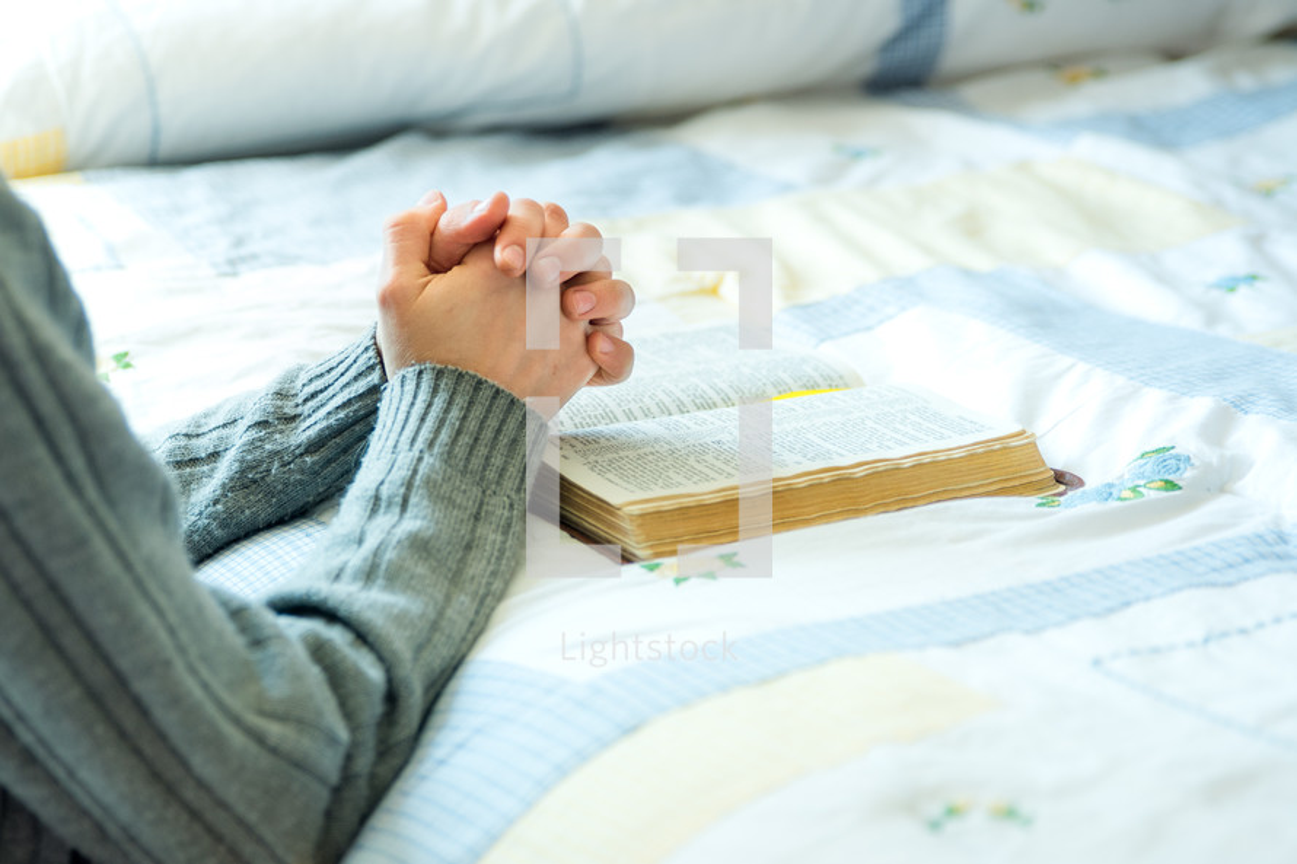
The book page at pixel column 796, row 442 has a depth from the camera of 85 centimeters.
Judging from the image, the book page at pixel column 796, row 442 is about 21 centimeters long.
